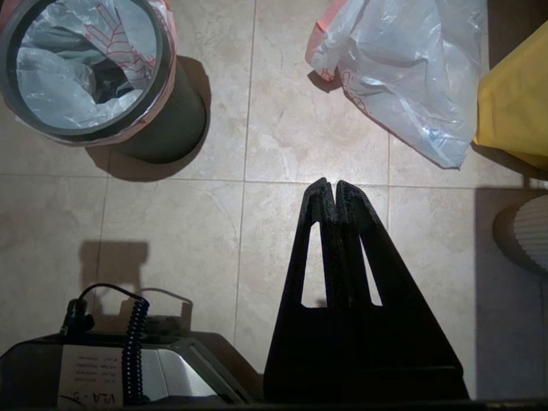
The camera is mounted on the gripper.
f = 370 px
**Question:** I'm checking: the black bin at <181, 125> further than 2000 mm from the camera? Answer in JSON.
**Answer:** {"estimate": false}

**Question:** does the new bag at <414, 73> exceed 400 mm in distance from the camera
Answer in JSON.
**Answer:** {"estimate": true}

**Question:** Okay, the spot at pixel <443, 53> versus the spot at pixel <128, 211>: which one's closer to the camera? Answer in JSON.
**Answer:** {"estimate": "spot at pixel <443, 53>"}

**Question:** Of the spot at pixel <385, 125> and the spot at pixel <95, 113>, which is a longer way from the camera? Answer in JSON.
**Answer:** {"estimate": "spot at pixel <385, 125>"}

